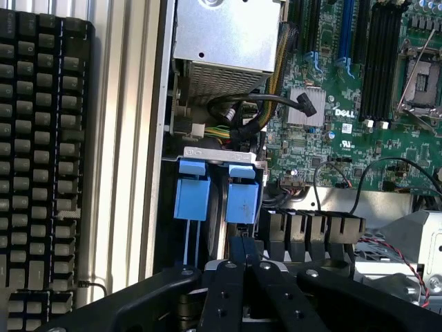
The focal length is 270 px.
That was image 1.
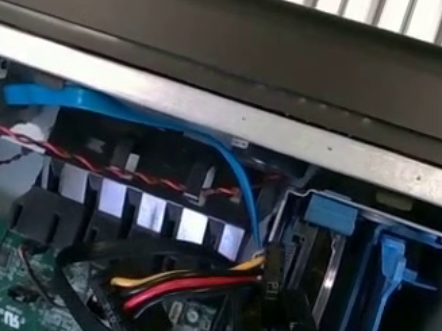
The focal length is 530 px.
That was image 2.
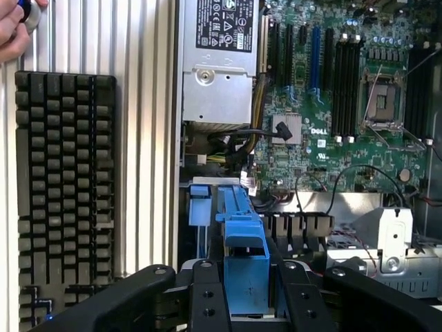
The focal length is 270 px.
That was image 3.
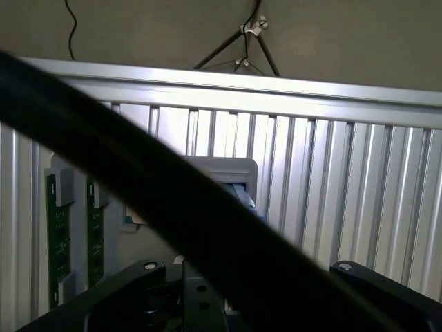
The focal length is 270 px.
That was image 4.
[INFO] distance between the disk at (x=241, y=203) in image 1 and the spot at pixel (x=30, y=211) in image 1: 0.235 metres
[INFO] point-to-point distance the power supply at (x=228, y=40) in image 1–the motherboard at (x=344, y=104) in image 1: 0.229 metres
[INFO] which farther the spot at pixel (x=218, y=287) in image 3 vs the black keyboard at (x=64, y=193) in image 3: The black keyboard at (x=64, y=193) in image 3
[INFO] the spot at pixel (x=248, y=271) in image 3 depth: 0.116 metres
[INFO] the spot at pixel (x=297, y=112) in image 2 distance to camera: 0.166 metres
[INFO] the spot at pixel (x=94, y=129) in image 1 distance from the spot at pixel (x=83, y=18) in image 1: 0.124 metres
